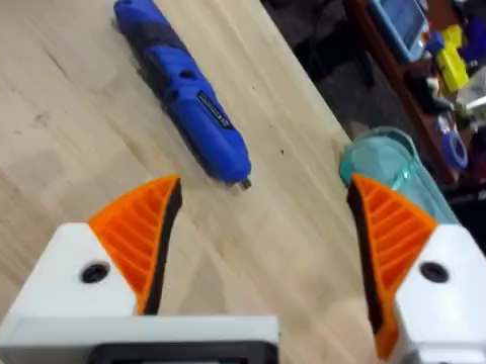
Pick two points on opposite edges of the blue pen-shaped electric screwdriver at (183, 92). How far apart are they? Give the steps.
Physical size ≈ 2.8 cm
Endpoints: (163, 106), (206, 78)
Apparent size = sqrt((206 - 163)^2 + (106 - 78)^2) = 51 px
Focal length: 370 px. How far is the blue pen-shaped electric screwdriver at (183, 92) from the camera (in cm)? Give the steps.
Depth = focal length * physical size / apparent size = 370 * 2.8 / 51 = 20.3 cm
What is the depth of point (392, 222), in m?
0.144
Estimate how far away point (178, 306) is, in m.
0.245
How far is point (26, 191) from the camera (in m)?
0.157
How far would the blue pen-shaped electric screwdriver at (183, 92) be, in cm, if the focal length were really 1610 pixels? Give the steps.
Depth = focal length * physical size / apparent size = 1610 * 2.8 / 51 = 88.4 cm
